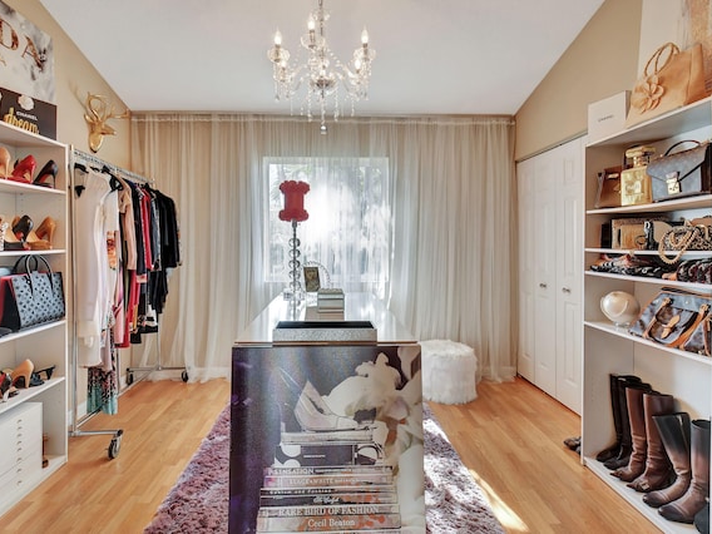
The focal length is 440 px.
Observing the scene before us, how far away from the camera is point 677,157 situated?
1.97 meters

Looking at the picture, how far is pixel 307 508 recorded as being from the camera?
1485 mm

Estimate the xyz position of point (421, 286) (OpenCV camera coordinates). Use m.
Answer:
(0.61, 0.18, 4.17)

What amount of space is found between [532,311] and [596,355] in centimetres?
143

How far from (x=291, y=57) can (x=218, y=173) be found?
1.33 m

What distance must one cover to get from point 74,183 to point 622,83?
3429 mm

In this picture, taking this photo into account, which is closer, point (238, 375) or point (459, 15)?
point (238, 375)

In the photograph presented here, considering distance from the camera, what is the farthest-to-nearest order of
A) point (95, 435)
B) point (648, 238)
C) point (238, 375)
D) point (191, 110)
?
1. point (191, 110)
2. point (95, 435)
3. point (648, 238)
4. point (238, 375)

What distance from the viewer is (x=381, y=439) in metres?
1.53

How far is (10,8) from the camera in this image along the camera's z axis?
2.47m

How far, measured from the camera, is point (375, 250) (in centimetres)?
413

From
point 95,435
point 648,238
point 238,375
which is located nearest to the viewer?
point 238,375

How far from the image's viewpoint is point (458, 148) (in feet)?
13.7

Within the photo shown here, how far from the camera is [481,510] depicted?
206 cm

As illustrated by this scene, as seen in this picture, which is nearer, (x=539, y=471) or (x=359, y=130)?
(x=539, y=471)

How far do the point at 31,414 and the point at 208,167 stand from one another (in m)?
2.48

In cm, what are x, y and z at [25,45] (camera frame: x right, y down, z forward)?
(-200, -134, 260)

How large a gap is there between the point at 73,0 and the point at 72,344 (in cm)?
216

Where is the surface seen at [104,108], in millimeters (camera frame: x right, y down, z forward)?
(-1923, -1212, 3299)

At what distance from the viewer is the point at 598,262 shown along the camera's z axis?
2580 mm

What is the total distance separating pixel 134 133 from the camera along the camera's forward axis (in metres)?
3.98

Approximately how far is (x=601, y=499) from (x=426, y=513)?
0.89m
